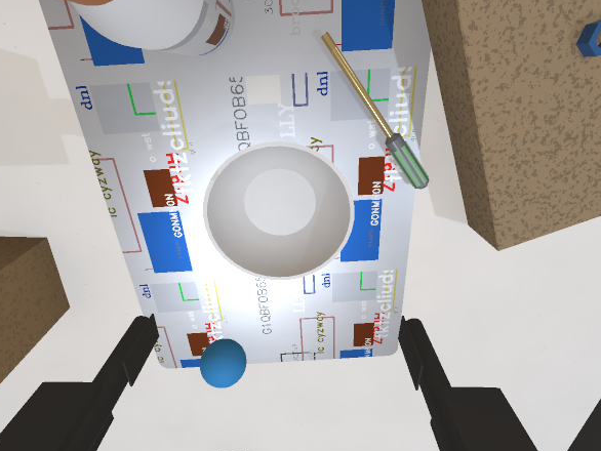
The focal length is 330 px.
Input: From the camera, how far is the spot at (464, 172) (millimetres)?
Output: About 241mm.
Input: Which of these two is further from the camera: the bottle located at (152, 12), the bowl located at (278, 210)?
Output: The bowl.
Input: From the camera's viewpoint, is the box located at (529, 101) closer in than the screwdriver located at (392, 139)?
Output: Yep.
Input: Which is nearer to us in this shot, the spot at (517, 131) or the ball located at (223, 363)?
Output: The spot at (517, 131).
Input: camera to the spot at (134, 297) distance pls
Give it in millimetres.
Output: About 296mm.
